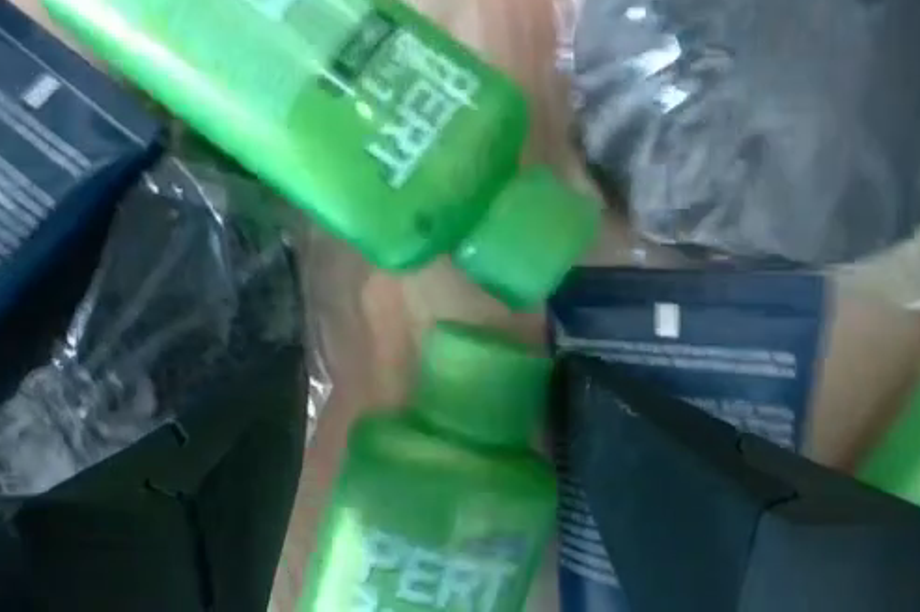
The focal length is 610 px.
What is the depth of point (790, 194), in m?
0.100
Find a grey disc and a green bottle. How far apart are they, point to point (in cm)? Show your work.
Grey disc: at (767, 109), depth ≈ 10.0 cm
Green bottle: at (432, 499), depth ≈ 9.4 cm
Difference across the image ≈ 8.4 cm
Depth difference = 10.0 − 9.4 = 0.6 cm
Distance = √(difference across the image² + depth difference²) = √(8.4² + 0.6²) = 8.4 cm
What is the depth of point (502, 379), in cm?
9.5
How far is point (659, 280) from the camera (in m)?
0.103
